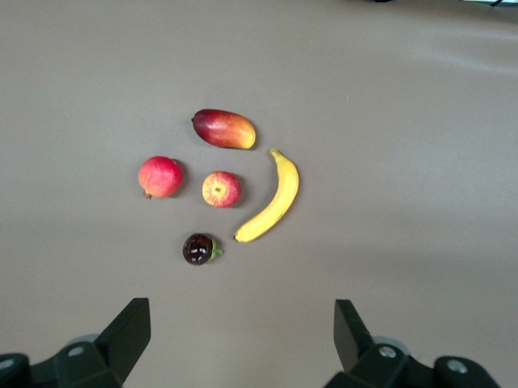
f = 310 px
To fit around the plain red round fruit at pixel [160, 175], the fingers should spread 8.0 cm.
